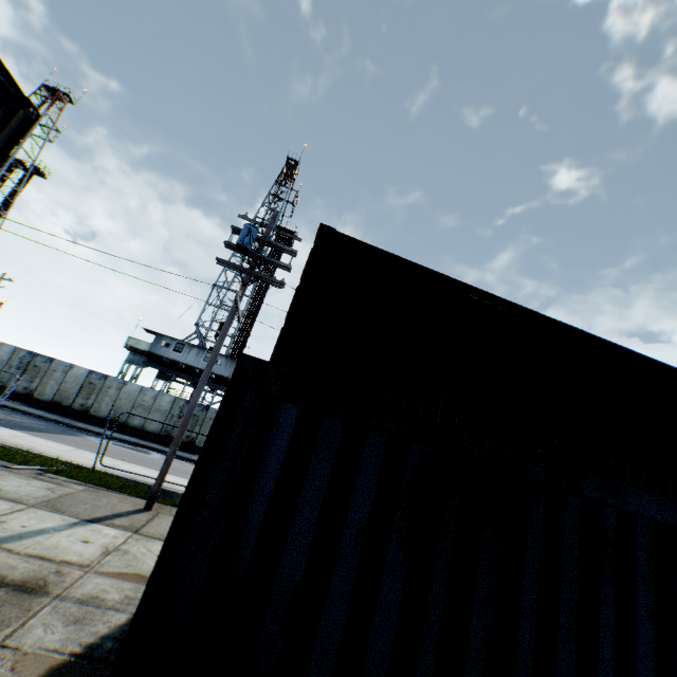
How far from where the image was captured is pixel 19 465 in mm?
9180

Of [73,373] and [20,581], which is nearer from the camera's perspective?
[20,581]

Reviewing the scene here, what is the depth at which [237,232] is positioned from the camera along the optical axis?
1164 cm

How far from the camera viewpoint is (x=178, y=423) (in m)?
24.5

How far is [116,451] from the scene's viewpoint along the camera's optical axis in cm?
1720

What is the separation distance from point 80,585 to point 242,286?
810 centimetres

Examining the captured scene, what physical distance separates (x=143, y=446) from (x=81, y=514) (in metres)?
15.6

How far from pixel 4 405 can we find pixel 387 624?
88.6ft

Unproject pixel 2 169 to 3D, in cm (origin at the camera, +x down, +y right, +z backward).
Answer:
(-1913, -3808, -3838)

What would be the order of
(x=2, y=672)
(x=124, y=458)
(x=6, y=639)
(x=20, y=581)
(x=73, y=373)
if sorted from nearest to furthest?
(x=2, y=672) < (x=6, y=639) < (x=20, y=581) < (x=124, y=458) < (x=73, y=373)

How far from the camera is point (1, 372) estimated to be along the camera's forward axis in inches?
900

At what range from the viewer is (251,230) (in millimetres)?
10719

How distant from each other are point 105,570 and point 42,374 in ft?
81.0

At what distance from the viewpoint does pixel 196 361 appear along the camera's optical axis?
29.3 metres

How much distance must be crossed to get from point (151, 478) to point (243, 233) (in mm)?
9091

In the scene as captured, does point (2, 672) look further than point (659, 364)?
No

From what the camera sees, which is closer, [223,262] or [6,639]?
[6,639]

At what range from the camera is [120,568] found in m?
5.48

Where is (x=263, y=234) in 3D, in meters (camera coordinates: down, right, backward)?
(-3.59, -2.57, -11.65)

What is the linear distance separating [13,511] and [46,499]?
1.13 metres

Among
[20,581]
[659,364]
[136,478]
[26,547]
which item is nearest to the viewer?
[20,581]

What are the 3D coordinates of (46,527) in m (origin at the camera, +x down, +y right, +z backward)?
(3.41, -5.28, -6.11)

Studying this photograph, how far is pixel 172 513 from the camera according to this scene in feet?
30.1
